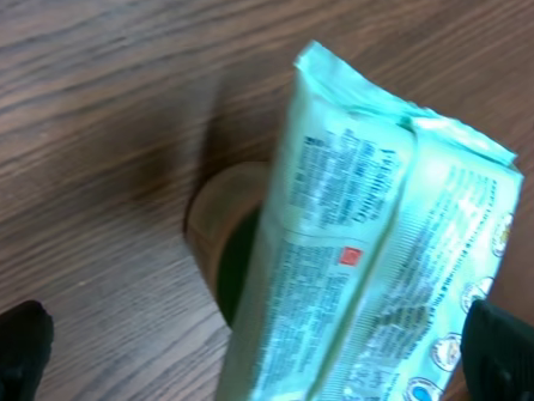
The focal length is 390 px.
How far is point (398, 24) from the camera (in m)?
0.210
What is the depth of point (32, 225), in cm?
17.3
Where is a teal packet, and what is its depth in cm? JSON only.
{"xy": [393, 190], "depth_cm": 9.7}
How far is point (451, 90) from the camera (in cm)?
23.1
